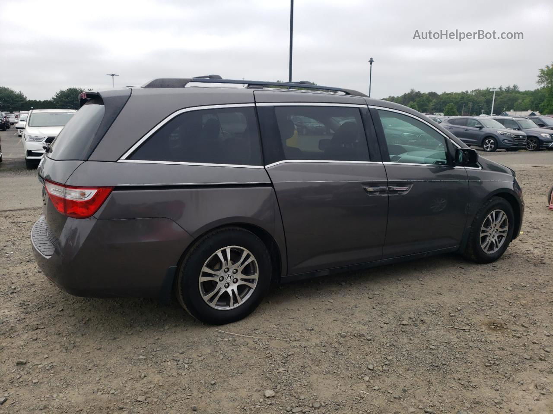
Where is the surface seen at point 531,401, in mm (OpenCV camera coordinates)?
(1445, 1105, 2715)

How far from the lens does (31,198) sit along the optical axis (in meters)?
8.36

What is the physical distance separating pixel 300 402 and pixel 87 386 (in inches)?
49.2

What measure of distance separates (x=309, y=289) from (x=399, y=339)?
3.62ft

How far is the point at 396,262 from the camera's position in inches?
175

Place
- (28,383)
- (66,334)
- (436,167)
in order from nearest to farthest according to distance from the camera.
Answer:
(28,383) < (66,334) < (436,167)

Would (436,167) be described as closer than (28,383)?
No

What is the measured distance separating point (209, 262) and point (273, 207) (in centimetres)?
62

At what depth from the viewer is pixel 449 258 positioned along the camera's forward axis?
208 inches

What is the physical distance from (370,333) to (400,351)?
0.30m

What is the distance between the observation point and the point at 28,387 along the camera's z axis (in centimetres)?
278

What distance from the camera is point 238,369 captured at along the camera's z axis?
301cm

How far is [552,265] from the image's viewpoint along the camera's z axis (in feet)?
16.7

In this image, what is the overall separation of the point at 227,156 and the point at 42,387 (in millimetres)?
1867

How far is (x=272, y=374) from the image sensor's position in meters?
2.97

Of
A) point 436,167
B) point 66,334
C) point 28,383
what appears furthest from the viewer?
point 436,167

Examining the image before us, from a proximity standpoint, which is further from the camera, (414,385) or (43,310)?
(43,310)

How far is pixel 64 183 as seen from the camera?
10.0 feet

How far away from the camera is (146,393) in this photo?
108 inches

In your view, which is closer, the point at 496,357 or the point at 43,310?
the point at 496,357

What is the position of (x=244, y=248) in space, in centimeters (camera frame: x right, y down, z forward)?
(-23, 30, 347)

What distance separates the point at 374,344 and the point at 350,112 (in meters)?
1.94

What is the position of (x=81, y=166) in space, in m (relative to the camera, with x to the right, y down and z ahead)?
(-1.24, -0.26, 3.05)
